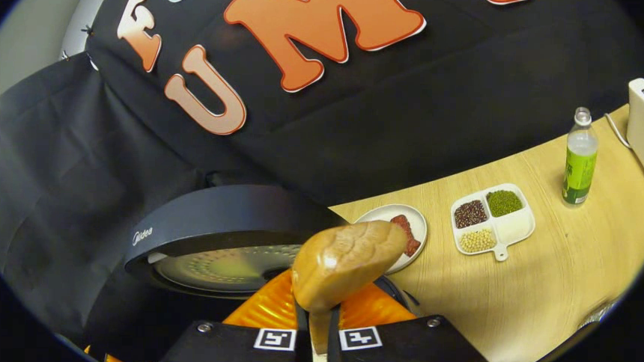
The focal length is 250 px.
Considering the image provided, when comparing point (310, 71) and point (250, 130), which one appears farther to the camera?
point (250, 130)

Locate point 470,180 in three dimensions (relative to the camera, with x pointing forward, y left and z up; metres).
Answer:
(0.495, -0.356, -0.009)

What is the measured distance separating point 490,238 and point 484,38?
17.20 inches

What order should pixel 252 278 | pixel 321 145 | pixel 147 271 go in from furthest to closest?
pixel 321 145, pixel 252 278, pixel 147 271

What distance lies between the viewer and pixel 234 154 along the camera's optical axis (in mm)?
776

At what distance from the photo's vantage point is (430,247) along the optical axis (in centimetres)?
43.5

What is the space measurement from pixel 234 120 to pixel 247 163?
195 mm

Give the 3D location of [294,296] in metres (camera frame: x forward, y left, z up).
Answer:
(0.099, 0.012, -0.062)

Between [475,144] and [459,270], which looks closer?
[459,270]

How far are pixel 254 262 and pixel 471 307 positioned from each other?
1.121 feet

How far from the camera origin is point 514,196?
0.37 meters

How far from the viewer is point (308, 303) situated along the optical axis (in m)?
0.09

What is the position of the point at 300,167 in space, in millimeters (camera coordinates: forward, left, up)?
(730, 65, 45)

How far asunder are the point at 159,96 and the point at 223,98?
0.30m

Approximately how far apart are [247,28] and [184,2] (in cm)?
23.0

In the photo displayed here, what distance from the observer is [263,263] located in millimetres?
229

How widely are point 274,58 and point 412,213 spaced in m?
0.52

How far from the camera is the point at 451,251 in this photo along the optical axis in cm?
39.4

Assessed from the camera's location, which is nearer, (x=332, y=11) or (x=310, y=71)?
(x=332, y=11)

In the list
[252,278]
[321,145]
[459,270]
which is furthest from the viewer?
[321,145]

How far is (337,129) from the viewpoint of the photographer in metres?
0.59

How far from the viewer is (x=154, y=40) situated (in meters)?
0.47

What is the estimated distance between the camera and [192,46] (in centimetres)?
48.2
